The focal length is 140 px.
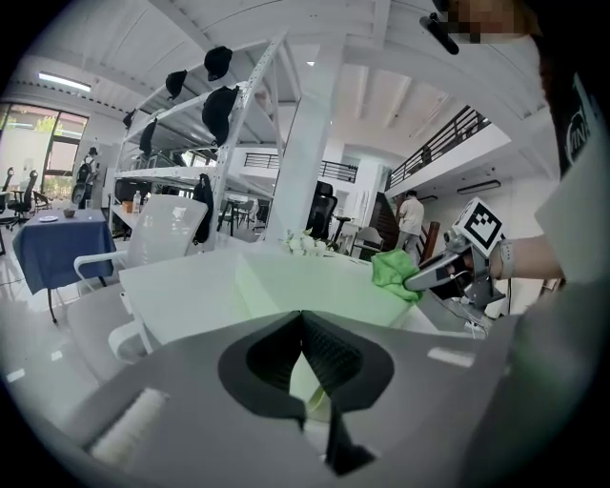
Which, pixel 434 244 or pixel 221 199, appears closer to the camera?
pixel 221 199

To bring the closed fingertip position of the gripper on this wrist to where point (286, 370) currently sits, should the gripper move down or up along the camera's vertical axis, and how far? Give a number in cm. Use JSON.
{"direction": "down", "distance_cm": 3.9}

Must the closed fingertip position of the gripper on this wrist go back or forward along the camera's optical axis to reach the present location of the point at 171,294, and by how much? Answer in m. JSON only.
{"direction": "forward", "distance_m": 0.060}

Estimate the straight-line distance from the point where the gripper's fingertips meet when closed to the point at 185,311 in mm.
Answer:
175

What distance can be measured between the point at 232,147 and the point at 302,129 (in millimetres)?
587

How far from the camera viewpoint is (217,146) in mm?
463

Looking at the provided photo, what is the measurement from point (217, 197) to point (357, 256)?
9.203 ft

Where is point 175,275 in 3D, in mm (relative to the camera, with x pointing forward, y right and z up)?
(215, -234, -64)

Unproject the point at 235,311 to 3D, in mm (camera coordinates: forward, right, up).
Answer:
(189, -96, -103)

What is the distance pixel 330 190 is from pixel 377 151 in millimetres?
5016

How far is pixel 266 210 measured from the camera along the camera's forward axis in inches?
145.94

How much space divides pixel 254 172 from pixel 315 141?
6133mm

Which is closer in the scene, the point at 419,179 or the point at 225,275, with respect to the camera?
the point at 225,275

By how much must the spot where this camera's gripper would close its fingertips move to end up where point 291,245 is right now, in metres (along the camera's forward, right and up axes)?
(0.435, -0.046, 0.039)

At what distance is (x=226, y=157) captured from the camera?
461 mm

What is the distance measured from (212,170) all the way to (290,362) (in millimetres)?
632

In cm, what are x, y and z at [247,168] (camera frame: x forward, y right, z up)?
(597.9, -247.1, 339.1)

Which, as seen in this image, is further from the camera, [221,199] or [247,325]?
[221,199]

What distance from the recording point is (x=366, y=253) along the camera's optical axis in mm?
2665

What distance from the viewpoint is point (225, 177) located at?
493 mm

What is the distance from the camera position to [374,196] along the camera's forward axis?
266.8cm

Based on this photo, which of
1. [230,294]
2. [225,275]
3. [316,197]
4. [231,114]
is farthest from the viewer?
[316,197]

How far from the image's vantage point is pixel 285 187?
87.8 cm

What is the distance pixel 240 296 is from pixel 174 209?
539 millimetres

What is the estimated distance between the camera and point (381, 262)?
0.250 metres

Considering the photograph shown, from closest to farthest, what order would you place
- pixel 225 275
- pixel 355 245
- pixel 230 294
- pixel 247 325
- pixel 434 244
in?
pixel 247 325, pixel 230 294, pixel 225 275, pixel 355 245, pixel 434 244

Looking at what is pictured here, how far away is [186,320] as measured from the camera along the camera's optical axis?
0.457ft
